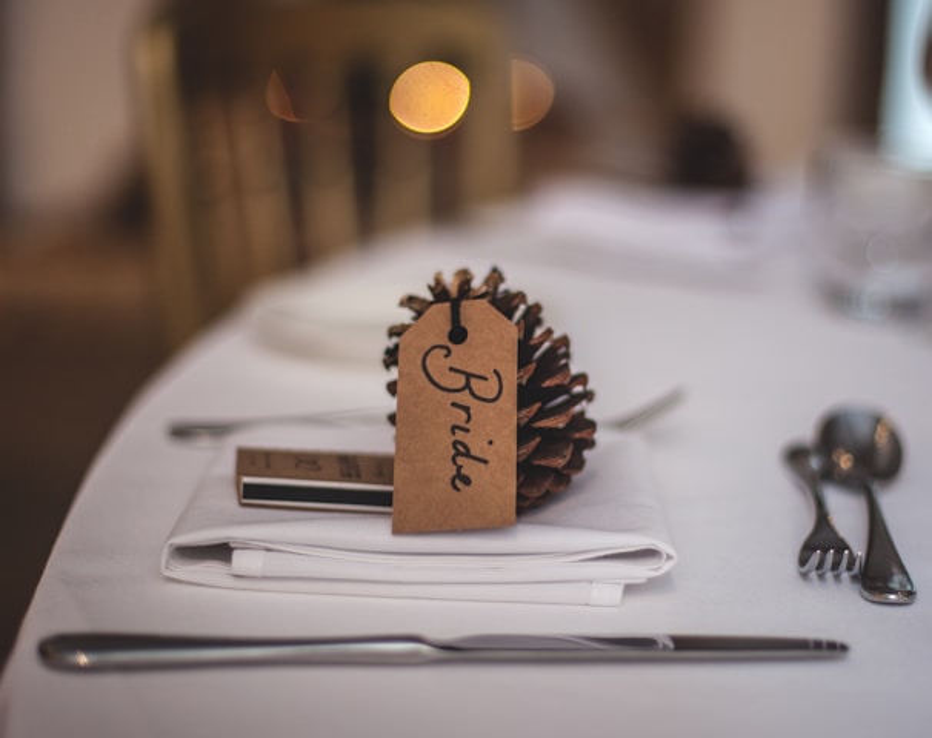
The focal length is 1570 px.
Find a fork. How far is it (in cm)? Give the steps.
Location: (823, 528)
Opposite edges: (797, 445), (835, 575)
Size in the image = sqrt((835 - 797)^2 + (575 - 445)^2) = 135 px
Actual size: about 4.5 cm
Depth = focal length * actual size / size in the image = 1570 * 4.5 / 135 = 52.3 cm
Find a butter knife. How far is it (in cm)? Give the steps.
Location: (408, 652)
Opposite edges: (39, 652), (845, 646)
Size in the image = sqrt((845 - 39)^2 + (652 - 646)^2) = 806 px
Actual size: about 24.0 cm
Depth = focal length * actual size / size in the image = 1570 * 24.0 / 806 = 46.7 cm
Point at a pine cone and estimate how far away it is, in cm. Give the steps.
Location: (537, 385)
Opposite edges: (454, 274), (577, 471)
Size in the image = sqrt((577 - 454)^2 + (471 - 274)^2) = 232 px
Actual size: about 7.6 cm
Depth = focal length * actual size / size in the image = 1570 * 7.6 / 232 = 51.4 cm
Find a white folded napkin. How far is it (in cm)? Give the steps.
Location: (429, 563)
Opposite edges: (171, 535), (669, 540)
Size in the image = sqrt((669 - 171)^2 + (540 - 535)^2) = 498 px
Actual size: about 15.9 cm
Depth = focal length * actual size / size in the image = 1570 * 15.9 / 498 = 50.1 cm
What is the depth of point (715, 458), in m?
0.61
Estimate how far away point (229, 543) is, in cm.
49.9
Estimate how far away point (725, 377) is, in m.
0.70
